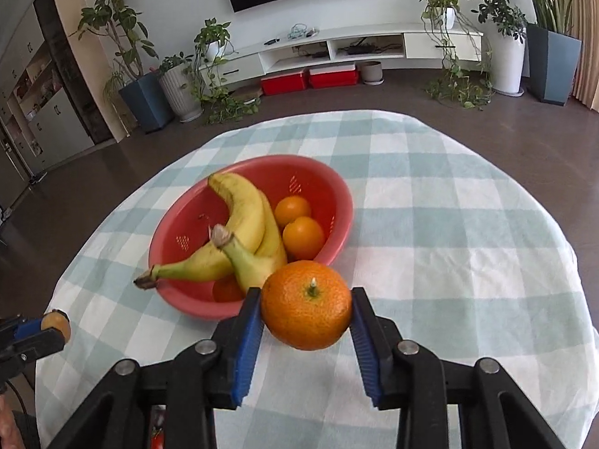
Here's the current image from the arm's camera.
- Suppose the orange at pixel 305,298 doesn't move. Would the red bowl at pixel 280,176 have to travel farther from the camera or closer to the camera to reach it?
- Closer.
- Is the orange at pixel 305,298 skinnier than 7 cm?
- Yes.
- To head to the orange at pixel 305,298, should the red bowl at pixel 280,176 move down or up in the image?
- Down.
